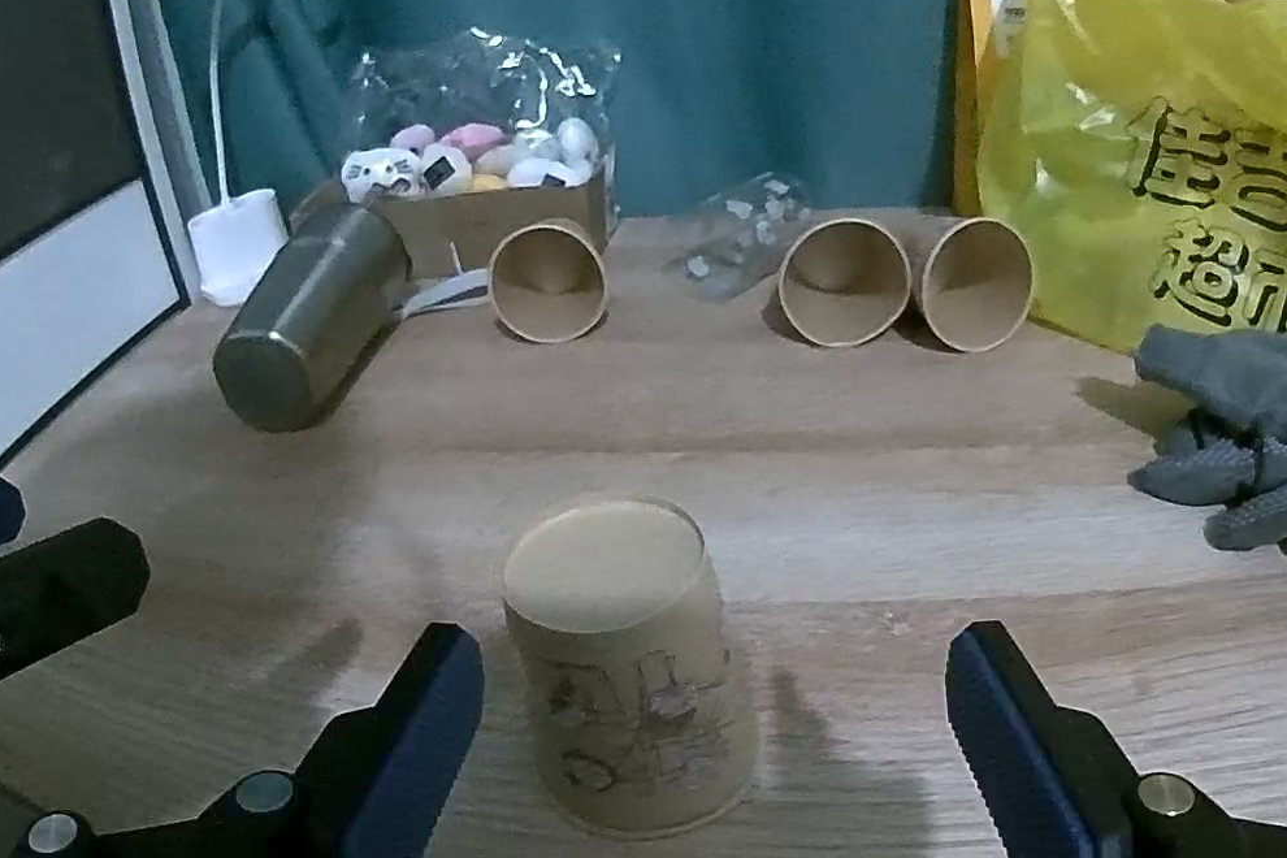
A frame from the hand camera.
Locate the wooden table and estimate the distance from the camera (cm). (857,467), 35 centimetres
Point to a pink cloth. Not in this picture
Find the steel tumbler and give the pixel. (311,337)
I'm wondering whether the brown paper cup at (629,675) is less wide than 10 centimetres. Yes
